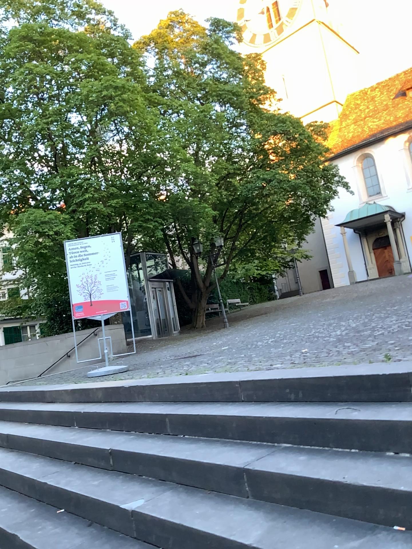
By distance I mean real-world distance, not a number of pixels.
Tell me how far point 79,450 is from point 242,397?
139cm

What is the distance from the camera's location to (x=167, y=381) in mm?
3756

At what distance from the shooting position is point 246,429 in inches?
102

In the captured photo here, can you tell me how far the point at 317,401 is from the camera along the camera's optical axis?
2.53m

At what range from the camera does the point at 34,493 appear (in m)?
3.18

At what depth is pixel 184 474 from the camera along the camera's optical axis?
2.51 m

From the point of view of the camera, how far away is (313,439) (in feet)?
7.40

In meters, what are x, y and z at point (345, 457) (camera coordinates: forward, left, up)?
(2.02, -0.62, -0.84)

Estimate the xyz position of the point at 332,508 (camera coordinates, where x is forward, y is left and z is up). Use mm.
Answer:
(1828, -513, -964)

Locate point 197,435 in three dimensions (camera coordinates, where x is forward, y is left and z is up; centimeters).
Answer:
(287, 5, -105)

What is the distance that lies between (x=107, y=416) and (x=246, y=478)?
1940 mm

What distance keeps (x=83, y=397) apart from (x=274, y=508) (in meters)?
2.83

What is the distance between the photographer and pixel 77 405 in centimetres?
428

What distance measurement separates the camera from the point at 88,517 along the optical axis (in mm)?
2689

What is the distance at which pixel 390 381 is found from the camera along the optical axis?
2320mm
